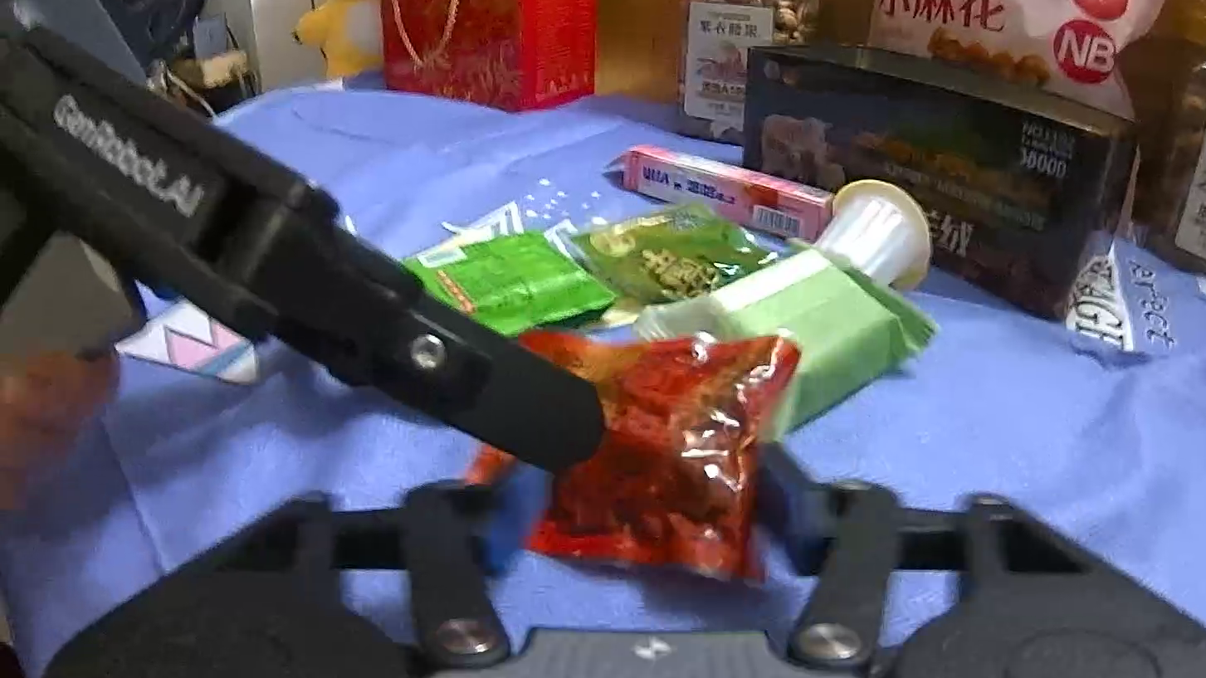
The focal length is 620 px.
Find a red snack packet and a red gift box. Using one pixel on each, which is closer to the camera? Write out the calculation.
Red snack packet: at (666, 492), depth ≈ 13.0 cm
Red gift box: at (509, 39), depth ≈ 46.6 cm
Depths: 13.0 < 46.6
Closer to the camera: red snack packet
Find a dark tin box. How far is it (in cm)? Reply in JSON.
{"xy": [1017, 174], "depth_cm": 22.5}
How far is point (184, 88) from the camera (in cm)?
61.3
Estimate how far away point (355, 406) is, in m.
0.172
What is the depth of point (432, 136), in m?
0.409
